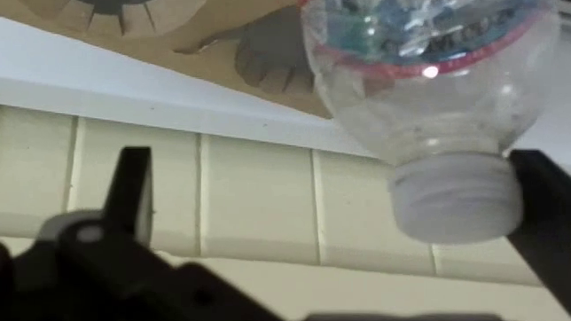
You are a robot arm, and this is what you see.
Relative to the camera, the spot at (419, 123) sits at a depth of 6 inches.
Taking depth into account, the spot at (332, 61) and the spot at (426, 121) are 1 inch apart.
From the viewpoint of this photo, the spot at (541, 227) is 6 inches away.
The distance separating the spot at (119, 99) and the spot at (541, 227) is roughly 11 inches.
